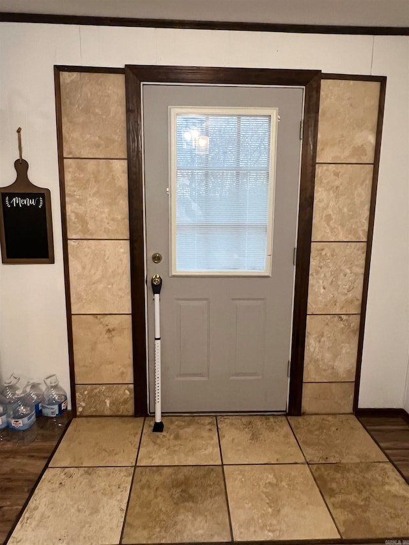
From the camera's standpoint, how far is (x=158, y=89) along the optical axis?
2.07 meters

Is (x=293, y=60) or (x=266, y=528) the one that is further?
(x=293, y=60)

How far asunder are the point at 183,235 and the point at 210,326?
59 centimetres

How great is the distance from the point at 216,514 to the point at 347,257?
1.54 meters

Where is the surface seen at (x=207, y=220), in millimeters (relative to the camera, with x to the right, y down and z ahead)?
(17, -302, 2199)

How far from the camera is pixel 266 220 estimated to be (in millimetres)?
2215

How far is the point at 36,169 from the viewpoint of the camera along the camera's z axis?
2115mm

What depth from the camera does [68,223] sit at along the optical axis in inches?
85.7

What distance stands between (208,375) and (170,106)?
161cm

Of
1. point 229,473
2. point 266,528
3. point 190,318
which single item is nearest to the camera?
point 266,528

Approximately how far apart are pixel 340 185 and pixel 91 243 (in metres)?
1.49

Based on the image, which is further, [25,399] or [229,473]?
[25,399]

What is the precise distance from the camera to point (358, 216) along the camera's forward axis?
7.34 ft

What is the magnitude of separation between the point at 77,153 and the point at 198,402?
1.67 m

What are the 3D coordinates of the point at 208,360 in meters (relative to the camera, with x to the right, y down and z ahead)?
(0.02, 0.55, 2.37)

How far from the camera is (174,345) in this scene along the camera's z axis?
7.71ft

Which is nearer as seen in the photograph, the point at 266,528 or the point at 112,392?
the point at 266,528

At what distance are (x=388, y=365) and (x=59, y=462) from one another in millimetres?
2035

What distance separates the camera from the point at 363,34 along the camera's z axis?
206cm

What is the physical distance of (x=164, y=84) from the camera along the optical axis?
6.79 ft

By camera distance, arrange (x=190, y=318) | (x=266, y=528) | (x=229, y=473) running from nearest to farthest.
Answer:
(x=266, y=528) < (x=229, y=473) < (x=190, y=318)

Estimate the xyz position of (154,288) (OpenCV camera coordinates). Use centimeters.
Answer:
(-29, 9, 220)

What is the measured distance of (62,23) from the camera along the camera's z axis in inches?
78.5
